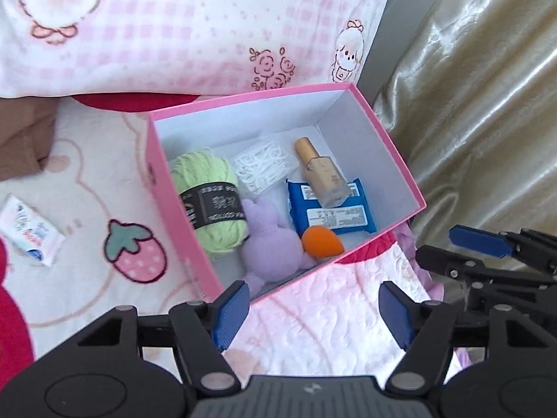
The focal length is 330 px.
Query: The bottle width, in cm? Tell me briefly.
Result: I'd estimate 4.5 cm.
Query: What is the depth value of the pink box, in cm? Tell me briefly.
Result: 48.0 cm.
